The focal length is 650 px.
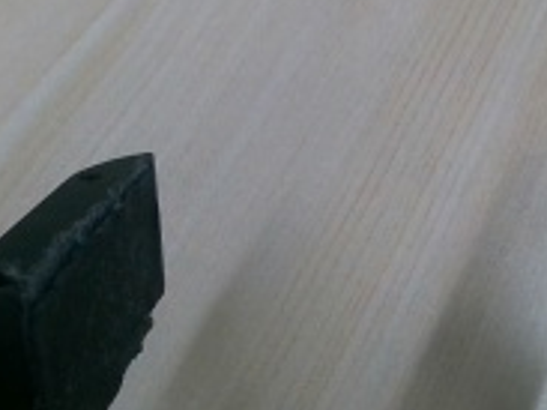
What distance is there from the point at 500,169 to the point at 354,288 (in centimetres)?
4.1

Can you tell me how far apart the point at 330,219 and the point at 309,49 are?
0.135ft

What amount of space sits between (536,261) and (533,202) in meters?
0.013

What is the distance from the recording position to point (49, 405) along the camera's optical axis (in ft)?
0.233

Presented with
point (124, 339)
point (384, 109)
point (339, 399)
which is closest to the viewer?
point (124, 339)

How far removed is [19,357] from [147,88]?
0.084 metres

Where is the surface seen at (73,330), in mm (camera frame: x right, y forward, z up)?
(-21, 75, -13)

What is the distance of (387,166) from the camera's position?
13.5 centimetres

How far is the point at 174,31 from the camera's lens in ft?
0.486

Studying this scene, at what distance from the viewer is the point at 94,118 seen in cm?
14.0

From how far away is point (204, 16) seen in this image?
149 millimetres

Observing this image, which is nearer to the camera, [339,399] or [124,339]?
[124,339]

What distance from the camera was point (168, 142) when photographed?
0.138 meters

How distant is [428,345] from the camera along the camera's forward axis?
0.122 meters

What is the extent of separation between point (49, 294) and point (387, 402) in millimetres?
70

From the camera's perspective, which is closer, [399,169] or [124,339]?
[124,339]

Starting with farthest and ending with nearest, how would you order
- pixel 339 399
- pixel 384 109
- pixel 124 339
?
pixel 384 109 → pixel 339 399 → pixel 124 339

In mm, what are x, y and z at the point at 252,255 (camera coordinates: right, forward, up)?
(-4, 129, -10)

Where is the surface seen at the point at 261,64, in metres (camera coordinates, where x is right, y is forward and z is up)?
(-0.002, 0.144, 0.031)

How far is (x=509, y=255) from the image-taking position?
0.127 meters

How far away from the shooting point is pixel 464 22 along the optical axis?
148 millimetres

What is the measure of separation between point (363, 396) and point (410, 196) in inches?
1.59
